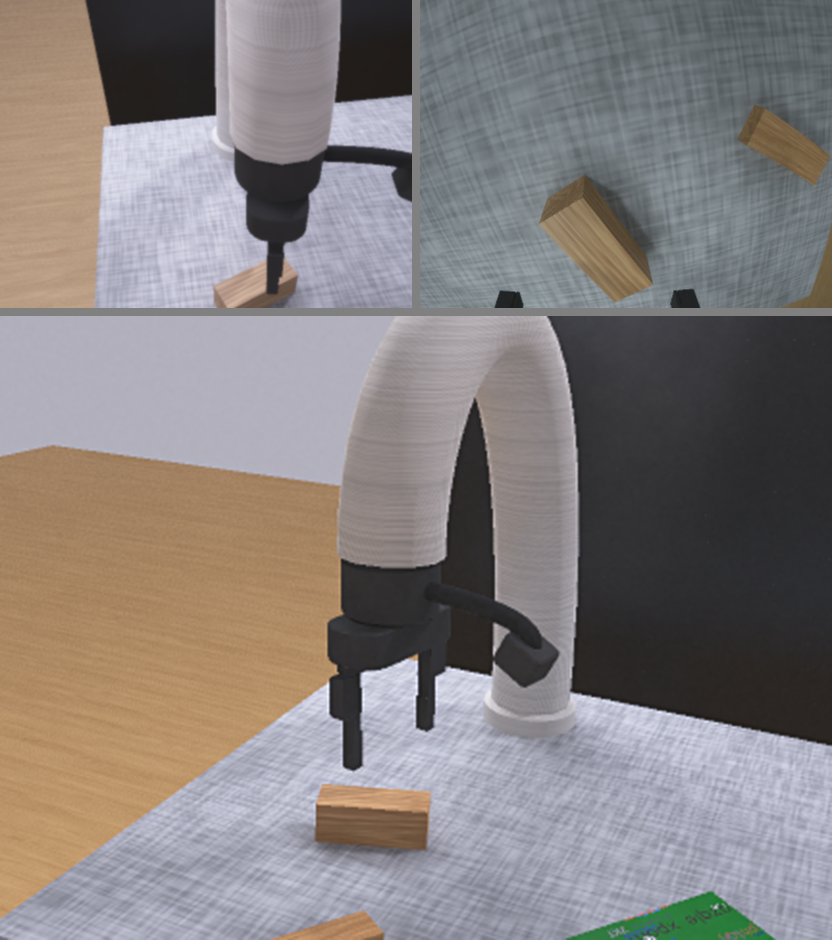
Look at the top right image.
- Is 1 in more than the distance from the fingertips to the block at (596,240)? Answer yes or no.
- no
